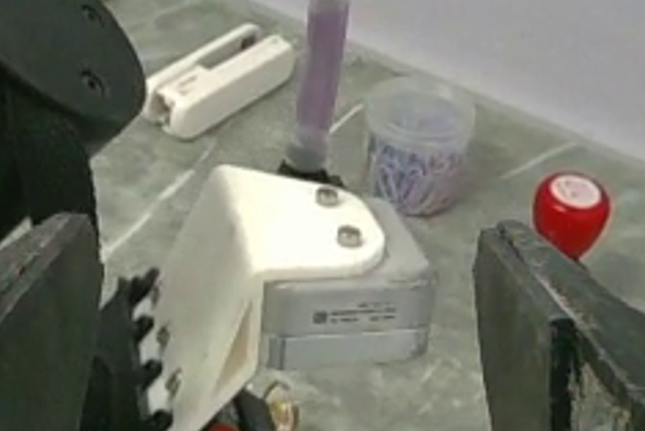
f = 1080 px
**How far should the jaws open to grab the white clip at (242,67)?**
1.8 inches

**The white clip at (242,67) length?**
3.9 inches

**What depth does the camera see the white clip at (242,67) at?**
25.7 inches

